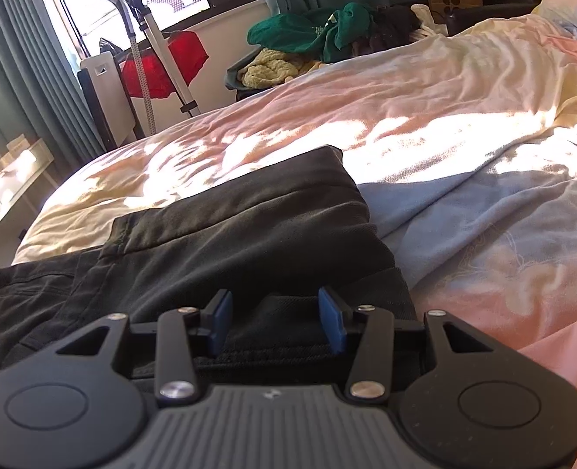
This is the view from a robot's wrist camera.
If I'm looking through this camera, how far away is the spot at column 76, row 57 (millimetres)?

1358

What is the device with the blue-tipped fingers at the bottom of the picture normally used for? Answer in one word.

Gripping

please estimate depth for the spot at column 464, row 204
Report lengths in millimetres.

243

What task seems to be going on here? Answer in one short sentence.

A gripper is folding a dark garment on a bed.

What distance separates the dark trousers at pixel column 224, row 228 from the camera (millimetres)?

192

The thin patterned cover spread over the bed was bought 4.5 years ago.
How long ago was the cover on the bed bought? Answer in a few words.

4.5 years ago

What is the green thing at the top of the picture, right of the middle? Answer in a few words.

A crumpled green cloth or garment

